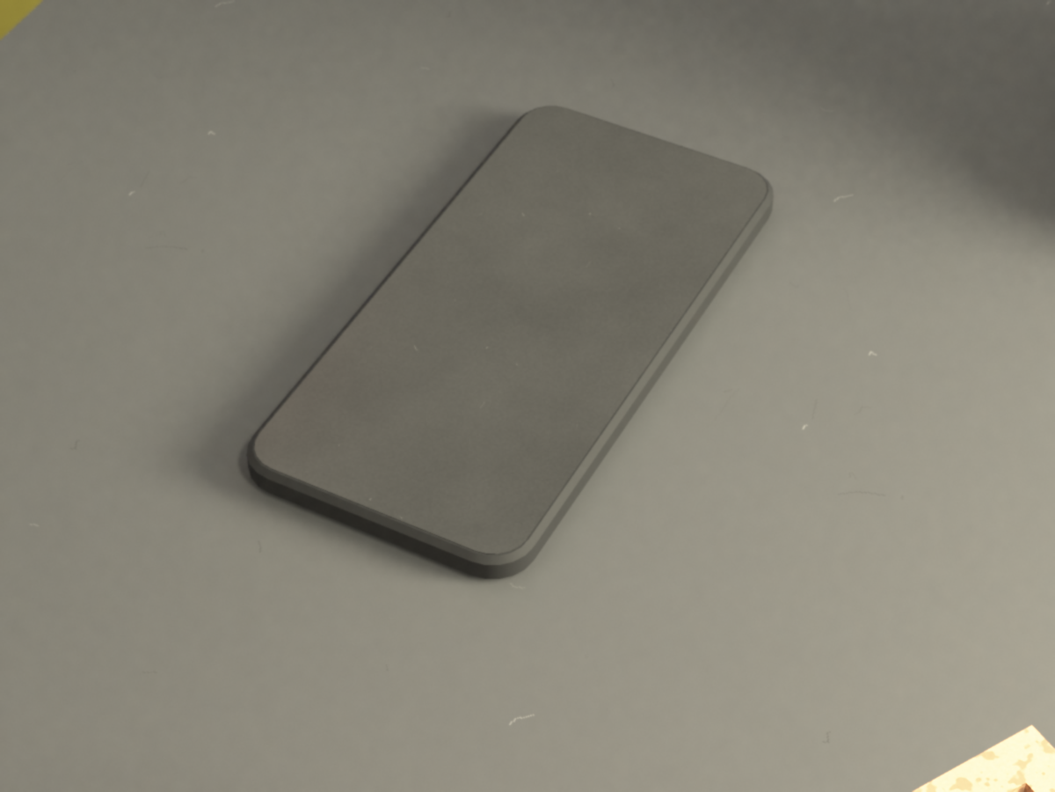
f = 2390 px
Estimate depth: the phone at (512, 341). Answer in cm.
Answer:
60.0 centimetres
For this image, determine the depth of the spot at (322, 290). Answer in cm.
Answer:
62.5 centimetres
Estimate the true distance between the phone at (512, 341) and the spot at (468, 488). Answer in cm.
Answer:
5.1 centimetres
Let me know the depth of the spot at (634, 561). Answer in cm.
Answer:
56.0 centimetres
